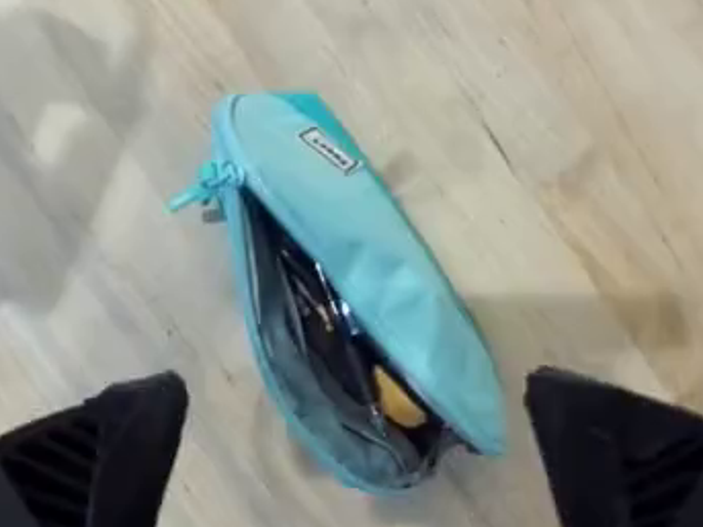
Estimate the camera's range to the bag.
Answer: Approximately 36.8 centimetres
